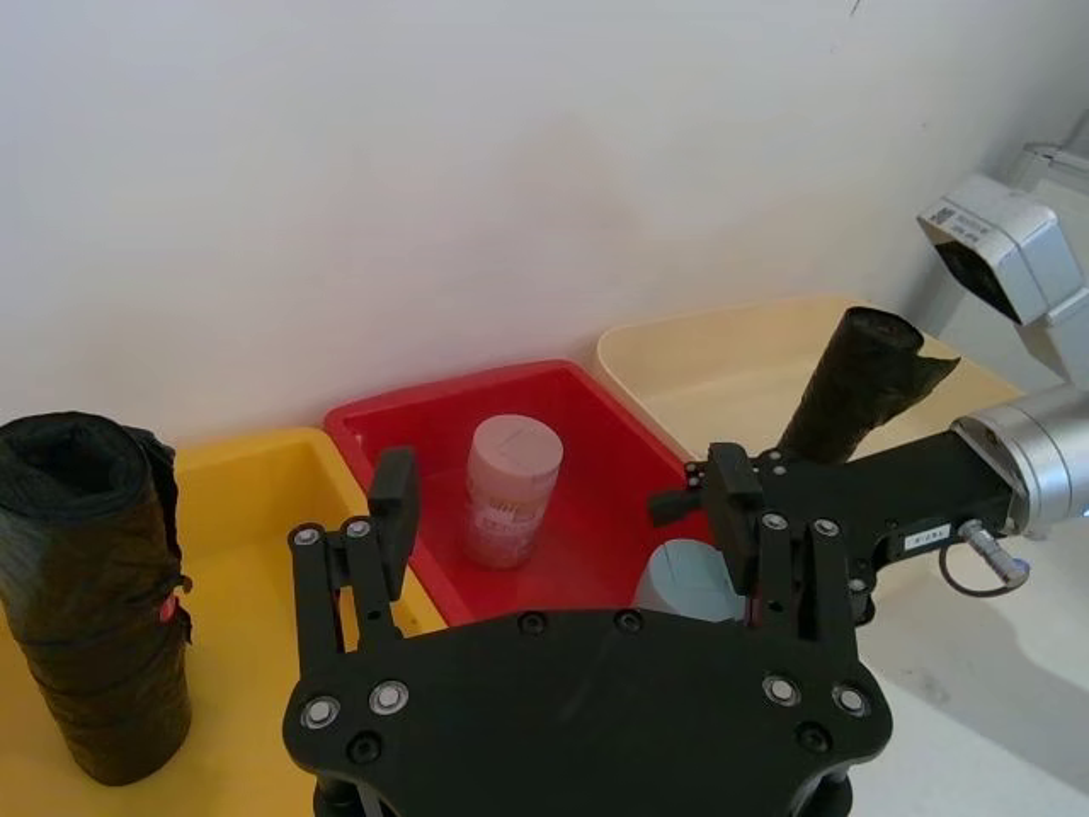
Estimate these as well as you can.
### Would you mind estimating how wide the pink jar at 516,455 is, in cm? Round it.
5 centimetres

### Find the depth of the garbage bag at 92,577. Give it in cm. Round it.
19 centimetres

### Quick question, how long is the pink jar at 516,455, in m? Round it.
0.09 metres

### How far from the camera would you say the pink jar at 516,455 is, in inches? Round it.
15 inches

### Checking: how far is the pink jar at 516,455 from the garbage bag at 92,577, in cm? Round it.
22 centimetres

